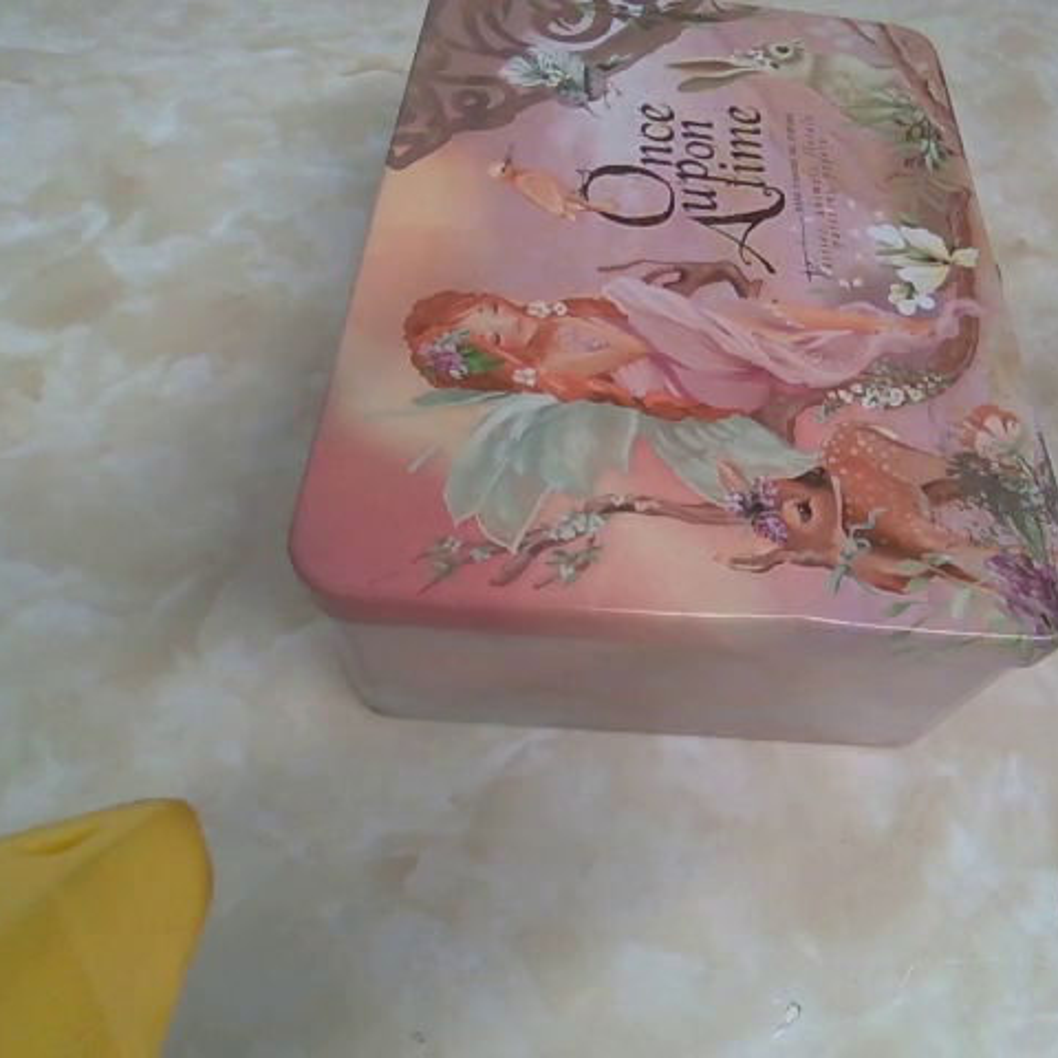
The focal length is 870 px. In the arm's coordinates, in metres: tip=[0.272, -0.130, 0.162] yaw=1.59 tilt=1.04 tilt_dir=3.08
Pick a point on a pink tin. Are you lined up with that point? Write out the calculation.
Pink tin: pixel (677, 457)
Spot straight below the gripper: (554, 991)
Gap right in the picture ~ 0.017 m
Gap up in the picture ~ 0.104 m
Picture right, in the arm's axes = (cos(yaw), sin(yaw)) = (cos(1.59), sin(1.59)) = (-0.019, 1.000)
Picture up, in the arm's axes = (-sin(yaw), cos(yaw)) = (-1.000, -0.019)
Move = gap right * picture right + gap up * picture up = 0.017 * (-0.019, 1.000) + 0.104 * (-1.000, -0.019) = (-0.104, 0.015) m
New position = tip + move = (0.272, -0.130) + (-0.104, 0.015) = (0.168, -0.115) m
Distance to move = sqrt((-0.104)**2 + 0.015**2) = 0.105 m
Lined up (within 0.02 m)? 0.105 >= 0.02, so no
